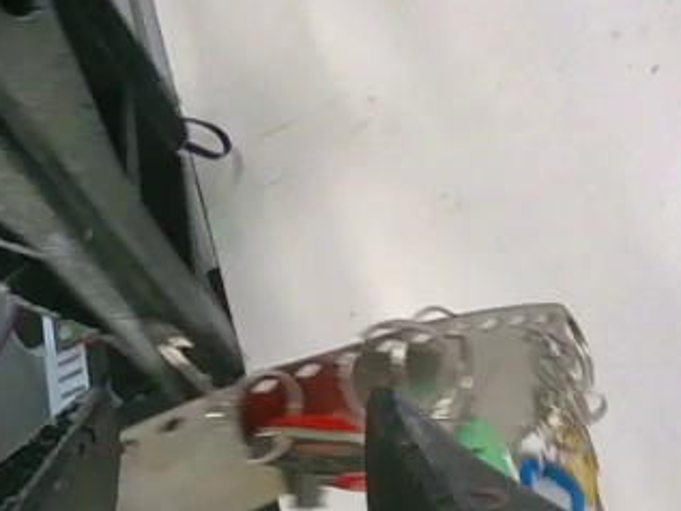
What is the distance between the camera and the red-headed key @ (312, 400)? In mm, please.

180 millimetres

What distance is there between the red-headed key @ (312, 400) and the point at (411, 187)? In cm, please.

38 centimetres

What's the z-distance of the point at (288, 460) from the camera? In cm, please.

18 centimetres

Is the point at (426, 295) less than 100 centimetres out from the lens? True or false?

true

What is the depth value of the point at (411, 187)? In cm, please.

55 centimetres

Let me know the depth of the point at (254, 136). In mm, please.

613 millimetres

